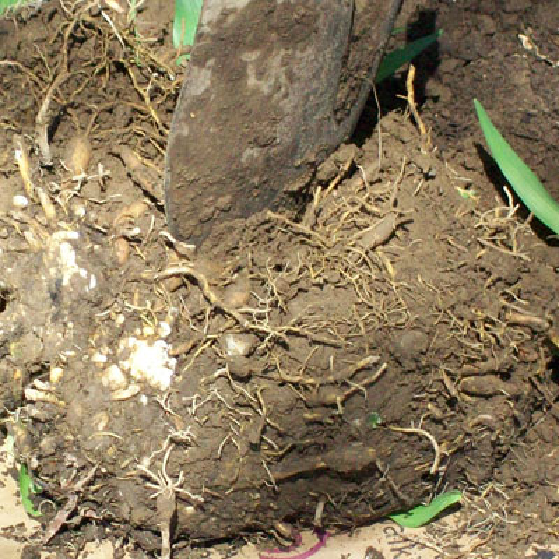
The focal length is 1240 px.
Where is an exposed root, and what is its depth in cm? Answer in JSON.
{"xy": [429, 438], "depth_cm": 93.5}
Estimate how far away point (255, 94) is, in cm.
89.6
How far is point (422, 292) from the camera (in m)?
0.930
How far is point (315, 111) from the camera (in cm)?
91.7
